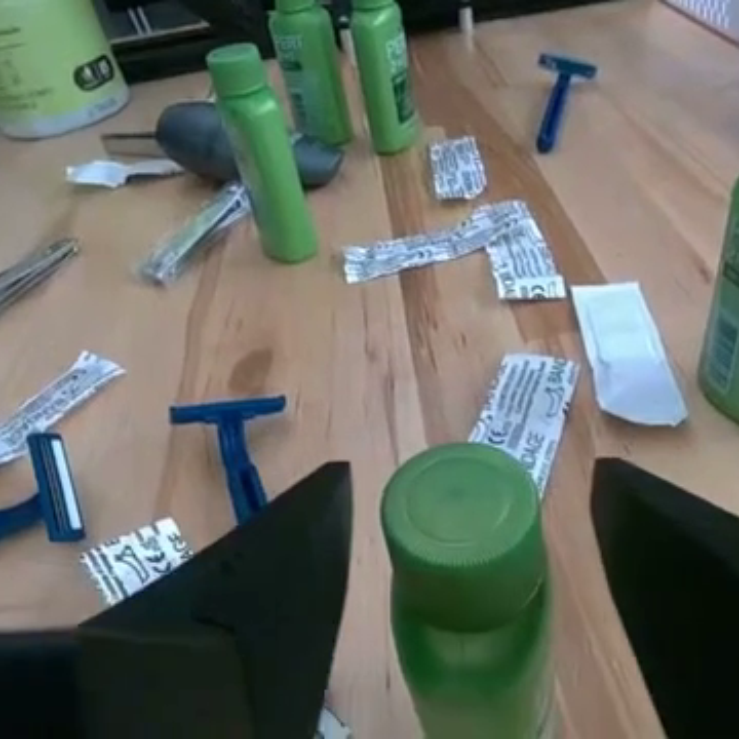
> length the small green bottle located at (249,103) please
Around 0.100 m.
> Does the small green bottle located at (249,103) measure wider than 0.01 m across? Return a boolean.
True
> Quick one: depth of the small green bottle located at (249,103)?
Around 0.286 m.
